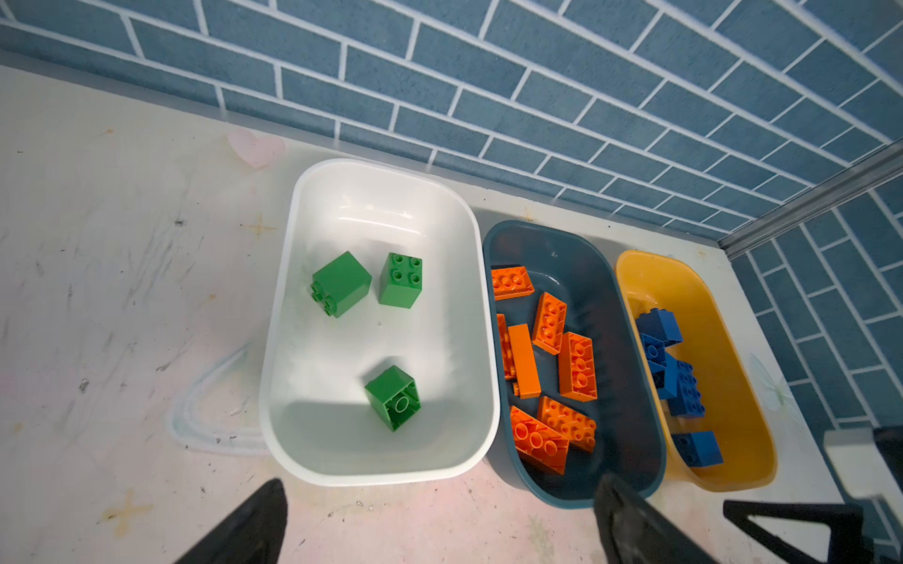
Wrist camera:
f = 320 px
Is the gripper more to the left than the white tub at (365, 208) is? no
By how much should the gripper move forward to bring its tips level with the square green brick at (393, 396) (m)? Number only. 0.131
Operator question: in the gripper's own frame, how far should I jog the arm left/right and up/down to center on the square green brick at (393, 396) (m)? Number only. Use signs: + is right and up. [-0.034, -0.082]
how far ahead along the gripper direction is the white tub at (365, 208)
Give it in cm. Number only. 27.1
